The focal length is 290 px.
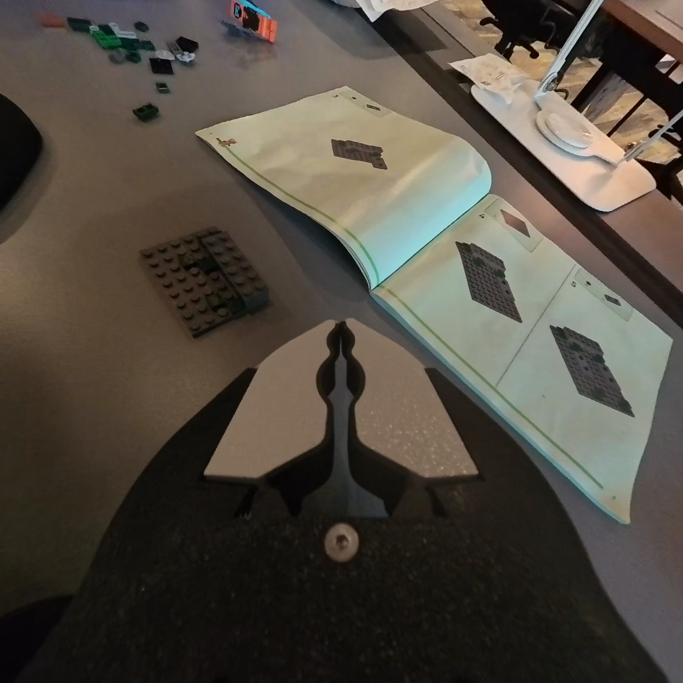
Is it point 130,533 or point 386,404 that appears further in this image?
point 386,404

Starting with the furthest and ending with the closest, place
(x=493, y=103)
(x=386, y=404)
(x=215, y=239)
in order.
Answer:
(x=493, y=103) → (x=215, y=239) → (x=386, y=404)

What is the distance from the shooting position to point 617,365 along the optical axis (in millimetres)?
215

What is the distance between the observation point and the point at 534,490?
0.201 feet

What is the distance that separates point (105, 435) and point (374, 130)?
0.990 feet

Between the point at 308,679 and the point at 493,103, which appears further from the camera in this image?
the point at 493,103

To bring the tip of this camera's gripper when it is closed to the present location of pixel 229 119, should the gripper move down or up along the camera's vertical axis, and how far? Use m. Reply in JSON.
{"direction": "up", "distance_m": 0.177}

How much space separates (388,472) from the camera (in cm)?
6.6

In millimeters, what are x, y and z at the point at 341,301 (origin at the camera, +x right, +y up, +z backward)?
(0, 26, -189)

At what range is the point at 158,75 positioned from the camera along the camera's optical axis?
0.801 ft

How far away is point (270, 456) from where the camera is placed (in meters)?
0.07

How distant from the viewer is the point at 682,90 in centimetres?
102.7

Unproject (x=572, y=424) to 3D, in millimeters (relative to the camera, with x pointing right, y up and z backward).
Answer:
(149, -53, -184)

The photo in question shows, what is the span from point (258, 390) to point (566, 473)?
19.0 cm

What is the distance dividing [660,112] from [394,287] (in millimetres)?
4107

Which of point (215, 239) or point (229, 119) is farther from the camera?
point (229, 119)

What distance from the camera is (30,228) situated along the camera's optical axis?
0.16 m

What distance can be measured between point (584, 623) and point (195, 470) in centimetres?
7.3

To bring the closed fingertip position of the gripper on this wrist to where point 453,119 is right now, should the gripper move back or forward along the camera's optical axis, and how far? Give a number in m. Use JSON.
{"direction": "forward", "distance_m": 0.176}

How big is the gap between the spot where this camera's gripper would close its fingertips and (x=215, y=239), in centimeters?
9.6

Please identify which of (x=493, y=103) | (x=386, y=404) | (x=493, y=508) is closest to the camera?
(x=493, y=508)

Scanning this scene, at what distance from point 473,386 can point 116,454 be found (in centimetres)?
19.3

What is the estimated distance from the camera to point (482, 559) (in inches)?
1.87

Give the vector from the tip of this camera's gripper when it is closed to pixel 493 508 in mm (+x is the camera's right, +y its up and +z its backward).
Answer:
(31, -42, 86)

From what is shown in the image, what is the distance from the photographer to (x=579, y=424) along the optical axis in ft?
0.61

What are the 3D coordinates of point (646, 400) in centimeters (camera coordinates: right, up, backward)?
(22.0, -4.2, -20.7)

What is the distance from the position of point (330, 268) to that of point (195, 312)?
0.295 feet
